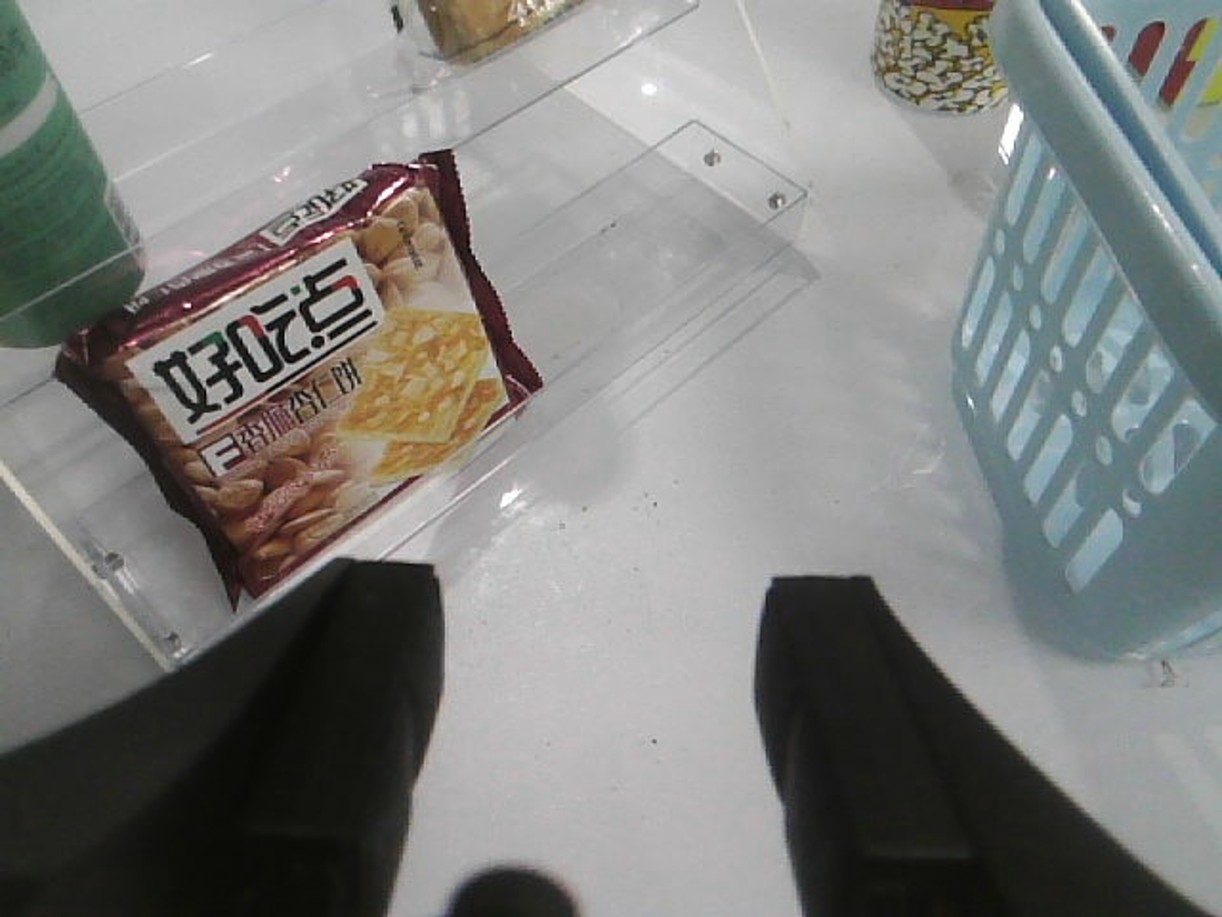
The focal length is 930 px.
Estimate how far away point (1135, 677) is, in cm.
35.8
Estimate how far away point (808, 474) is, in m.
0.408
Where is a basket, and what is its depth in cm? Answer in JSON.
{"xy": [1098, 383], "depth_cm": 30.5}
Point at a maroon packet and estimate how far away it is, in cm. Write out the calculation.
Location: (316, 392)
Edge pixels: (155, 478), (470, 249)
Apparent span = sqrt((470 - 155)^2 + (478 - 249)^2) = 389 px
Real span ≈ 13.6 cm
Distance from the camera = focal length * real span / apparent span = 930 * 13.6 / 389 = 32.5 cm
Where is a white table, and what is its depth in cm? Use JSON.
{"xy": [669, 575], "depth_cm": 38.0}
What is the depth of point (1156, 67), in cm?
35.0
